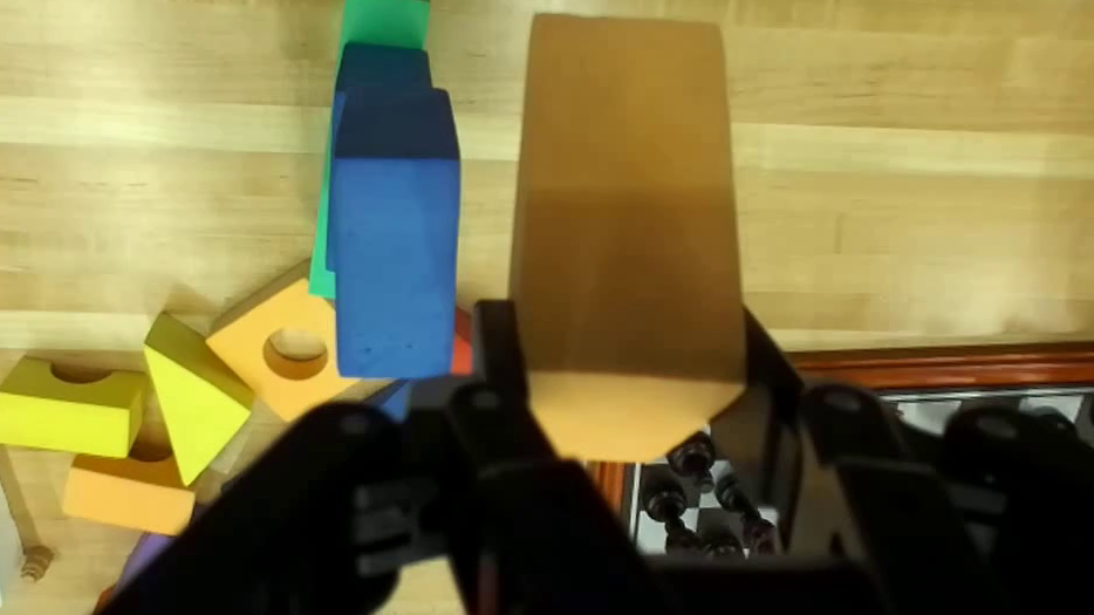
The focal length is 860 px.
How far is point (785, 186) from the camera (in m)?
0.50
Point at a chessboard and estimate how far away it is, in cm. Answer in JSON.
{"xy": [997, 361], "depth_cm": 54.5}
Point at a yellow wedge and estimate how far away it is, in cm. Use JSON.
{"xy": [199, 398], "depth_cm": 48.9}
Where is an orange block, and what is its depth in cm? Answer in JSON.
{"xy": [628, 149], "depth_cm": 16.4}
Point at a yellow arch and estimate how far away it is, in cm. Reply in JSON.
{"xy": [69, 417], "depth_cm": 49.2}
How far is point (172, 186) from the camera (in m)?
0.47
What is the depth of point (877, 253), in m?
0.52
